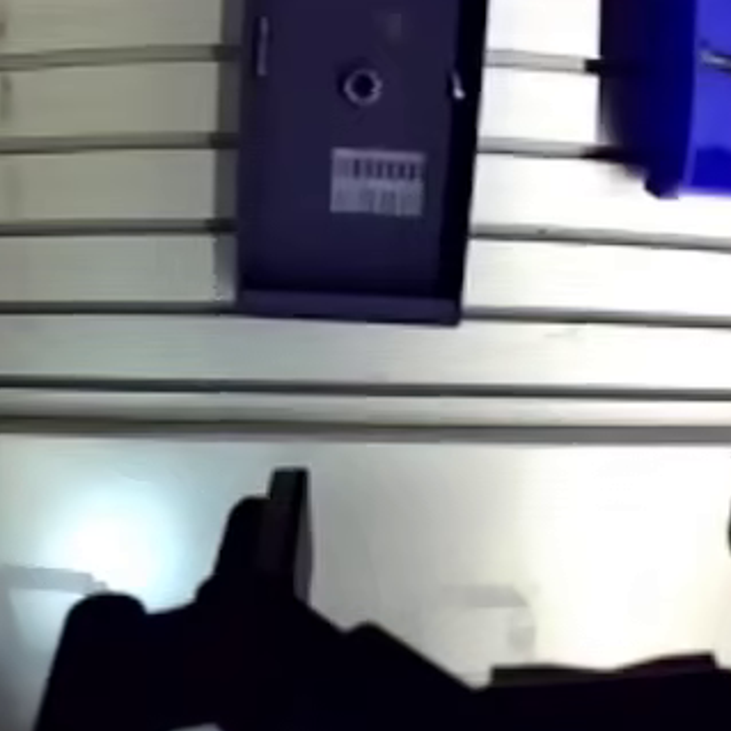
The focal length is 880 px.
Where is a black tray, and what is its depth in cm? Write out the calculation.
Location: (358, 246)
Edge pixels: (240, 124), (478, 136)
Span in pixels = √((478 − 240)² + (136 − 124)²) = 238 px
Physical span ≈ 12.7 cm
Depth = focal length × physical span / span in pixels = 880 × 12.7 / 238 = 47.0 cm
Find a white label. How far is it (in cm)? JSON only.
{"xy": [379, 182], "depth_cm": 47.8}
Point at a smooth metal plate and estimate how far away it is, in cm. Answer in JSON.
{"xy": [551, 498], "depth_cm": 55.5}
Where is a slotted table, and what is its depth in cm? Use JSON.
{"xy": [92, 358], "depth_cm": 52.1}
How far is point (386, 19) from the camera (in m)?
0.442
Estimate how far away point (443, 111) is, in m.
0.462
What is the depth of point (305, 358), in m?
0.524
